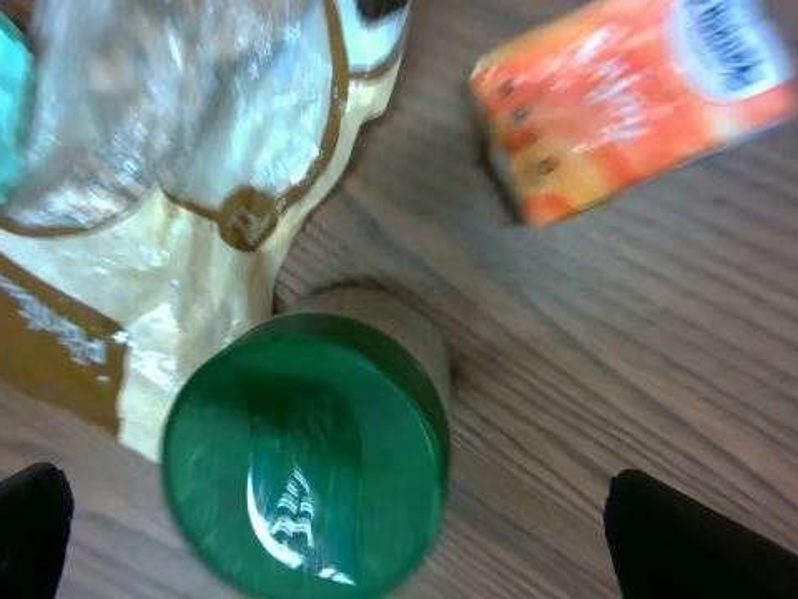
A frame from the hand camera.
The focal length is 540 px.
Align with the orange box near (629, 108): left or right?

right

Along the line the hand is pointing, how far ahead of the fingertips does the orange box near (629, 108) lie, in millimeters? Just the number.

83

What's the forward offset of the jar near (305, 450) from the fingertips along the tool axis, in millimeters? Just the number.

12

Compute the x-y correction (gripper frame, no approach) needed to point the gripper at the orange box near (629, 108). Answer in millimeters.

right 76 and up 57

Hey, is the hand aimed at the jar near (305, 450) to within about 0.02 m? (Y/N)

Y.

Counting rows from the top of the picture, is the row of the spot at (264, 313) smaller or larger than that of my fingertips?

Smaller.

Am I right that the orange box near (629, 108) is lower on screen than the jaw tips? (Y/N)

N.

